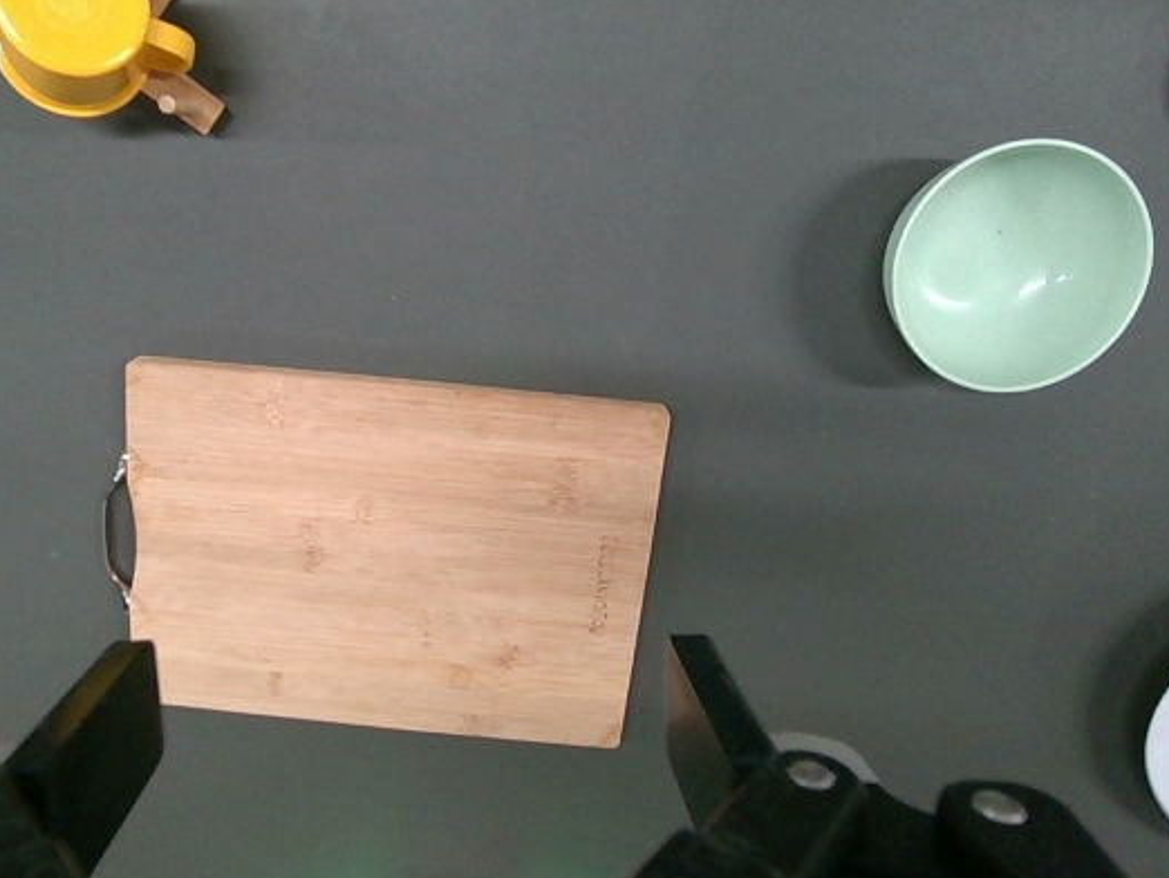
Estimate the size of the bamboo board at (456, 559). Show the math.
Physical size: about 32.5 cm
Opposite edges: (138, 530), (646, 577)
Size in pixels = sqrt((646 - 138)^2 + (577 - 530)^2) = 510 px
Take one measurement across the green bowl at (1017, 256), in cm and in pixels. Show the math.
Physical size: about 13.1 cm
Opposite edges: (967, 159), (1074, 373)
Size in pixels = sqrt((1074 - 967)^2 + (373 - 159)^2) = 239 px
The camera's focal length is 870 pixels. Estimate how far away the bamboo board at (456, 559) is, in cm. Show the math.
Distance = focal length * physical size / size in pixels = 870 * 32.5 / 510 = 55.4 cm
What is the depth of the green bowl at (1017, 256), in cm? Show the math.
Distance = focal length * physical size / size in pixels = 870 * 13.1 / 239 = 47.7 cm
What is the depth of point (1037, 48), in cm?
47.8
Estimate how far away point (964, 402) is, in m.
0.527
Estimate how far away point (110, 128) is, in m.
0.504
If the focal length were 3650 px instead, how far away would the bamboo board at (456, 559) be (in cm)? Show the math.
Distance = focal length * physical size / size in pixels = 3650 * 32.5 / 510 = 232.6 cm
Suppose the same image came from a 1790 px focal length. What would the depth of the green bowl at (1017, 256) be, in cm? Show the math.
Distance = focal length * physical size / size in pixels = 1790 * 13.1 / 239 = 98.1 cm
